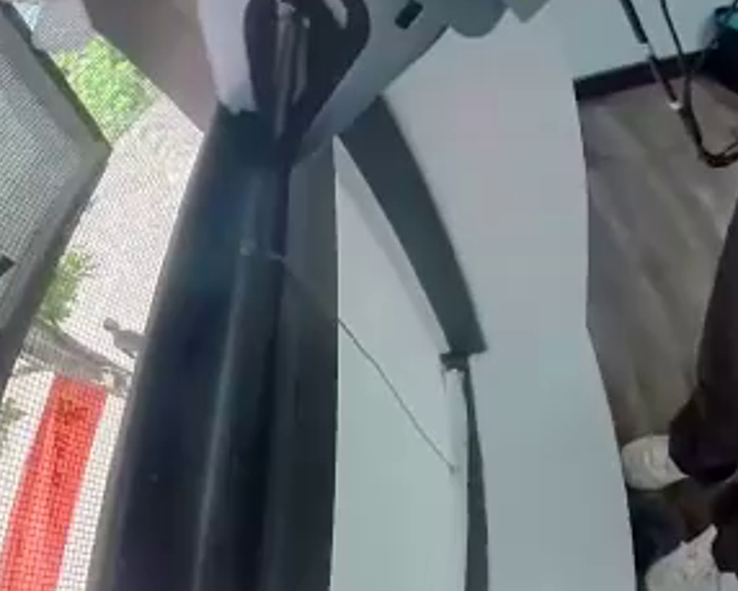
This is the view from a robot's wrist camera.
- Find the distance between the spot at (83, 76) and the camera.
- about 42.7 cm
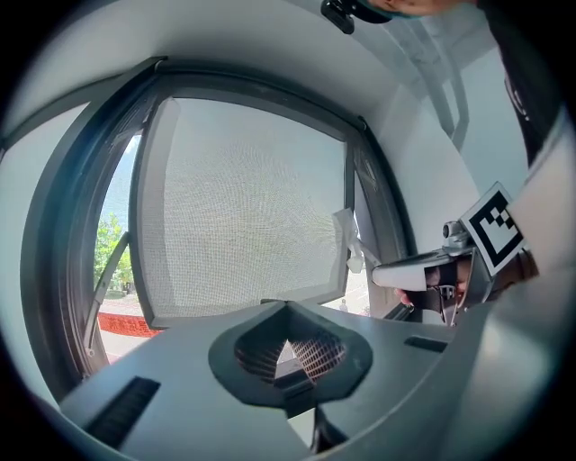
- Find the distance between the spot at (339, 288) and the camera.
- about 59.9 cm
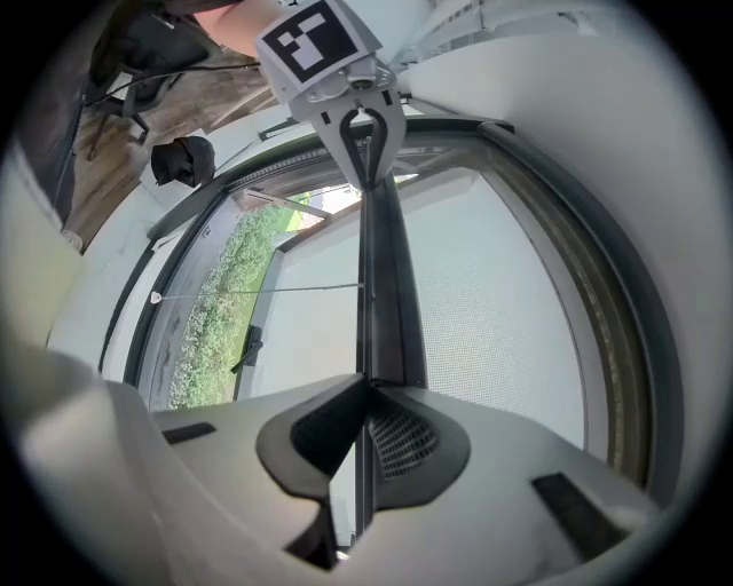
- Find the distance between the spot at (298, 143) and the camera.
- about 36.2 cm
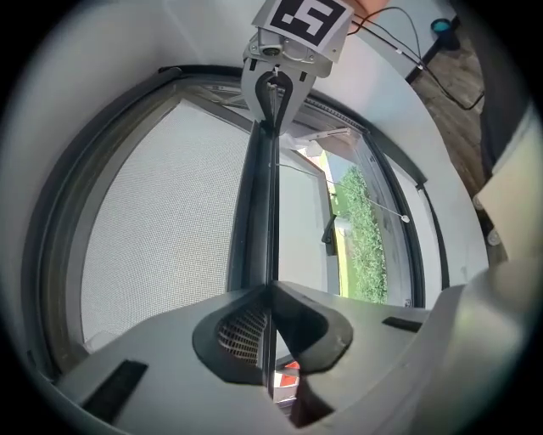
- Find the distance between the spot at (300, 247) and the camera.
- about 44.3 cm
